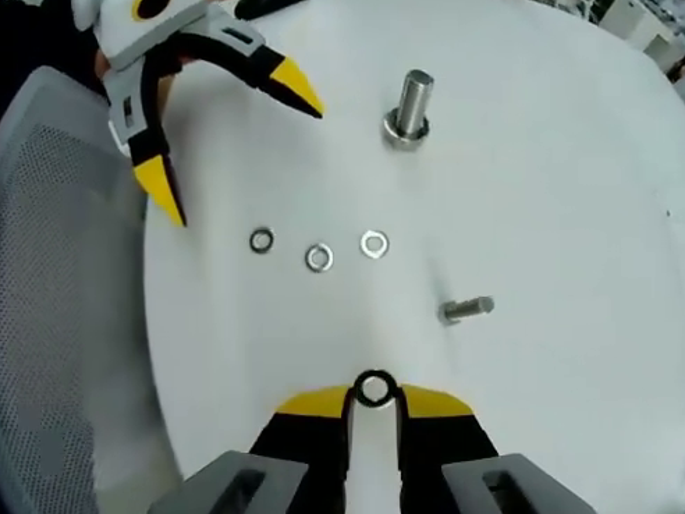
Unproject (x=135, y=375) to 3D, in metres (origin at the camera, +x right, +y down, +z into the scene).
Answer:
(-0.166, 0.092, 0.178)

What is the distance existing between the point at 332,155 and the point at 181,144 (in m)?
0.144

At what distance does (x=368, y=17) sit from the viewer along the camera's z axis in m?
0.275

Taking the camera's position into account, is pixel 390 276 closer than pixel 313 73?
Yes

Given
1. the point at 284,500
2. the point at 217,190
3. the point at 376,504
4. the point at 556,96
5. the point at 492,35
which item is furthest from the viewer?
the point at 492,35

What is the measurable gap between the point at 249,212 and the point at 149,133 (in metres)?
0.095

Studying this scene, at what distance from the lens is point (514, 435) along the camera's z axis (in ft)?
0.528

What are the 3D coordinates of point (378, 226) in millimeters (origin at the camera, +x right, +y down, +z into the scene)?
(25, -21, 204)

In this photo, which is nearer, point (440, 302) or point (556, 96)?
point (440, 302)

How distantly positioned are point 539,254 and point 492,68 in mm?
216

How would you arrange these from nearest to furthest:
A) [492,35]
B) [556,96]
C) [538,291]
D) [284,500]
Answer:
[284,500], [538,291], [556,96], [492,35]

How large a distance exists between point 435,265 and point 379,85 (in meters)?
0.173

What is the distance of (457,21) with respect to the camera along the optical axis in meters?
0.276

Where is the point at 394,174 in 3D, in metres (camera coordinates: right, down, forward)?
(0.039, -0.062, 0.214)

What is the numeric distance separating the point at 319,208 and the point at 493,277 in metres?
0.135

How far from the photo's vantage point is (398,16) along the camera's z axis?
276 millimetres

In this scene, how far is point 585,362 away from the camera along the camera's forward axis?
6.70 inches

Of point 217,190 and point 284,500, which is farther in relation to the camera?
point 217,190

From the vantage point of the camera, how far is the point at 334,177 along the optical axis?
0.703 ft

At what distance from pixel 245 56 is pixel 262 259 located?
14.4cm

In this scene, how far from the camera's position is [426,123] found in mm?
206

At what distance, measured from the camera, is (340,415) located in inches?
3.19

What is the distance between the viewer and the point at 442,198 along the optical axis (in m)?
0.208
